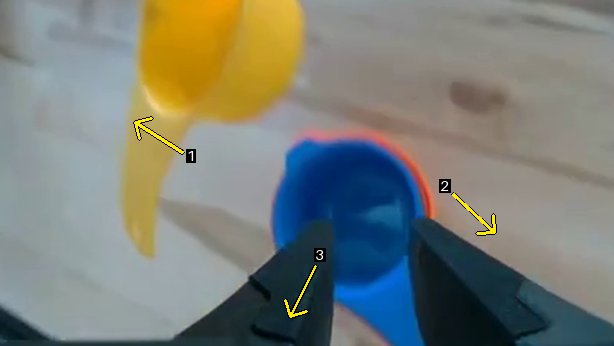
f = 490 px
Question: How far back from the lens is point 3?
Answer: Estimated at 0.063 m.

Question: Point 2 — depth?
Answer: I'd estimate 0.271 m.

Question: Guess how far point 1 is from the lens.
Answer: About 0.201 m from the camera.

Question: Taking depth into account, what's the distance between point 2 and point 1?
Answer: 0.195 m

